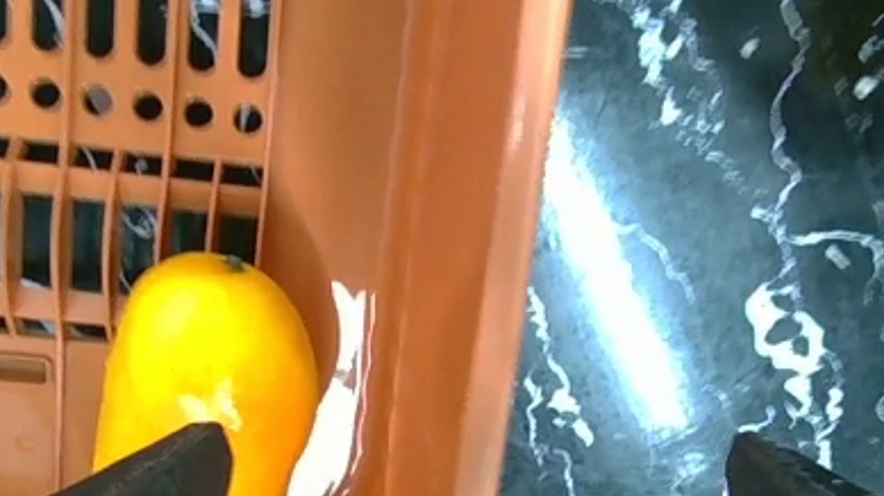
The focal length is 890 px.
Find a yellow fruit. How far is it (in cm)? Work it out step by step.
Location: (210, 344)
Opposite edges: (105, 393), (297, 456)
Size in pixels = √((297 − 105)² + (456 − 393)²) = 202 px
Real size ≈ 5.8 cm
Depth = focal length × real size / size in pixels = 890 × 5.8 / 202 = 25.6 cm
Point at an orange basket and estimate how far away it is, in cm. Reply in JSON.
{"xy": [89, 28], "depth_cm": 28.1}
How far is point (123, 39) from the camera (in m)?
0.28
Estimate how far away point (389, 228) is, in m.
0.30
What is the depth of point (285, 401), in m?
0.26
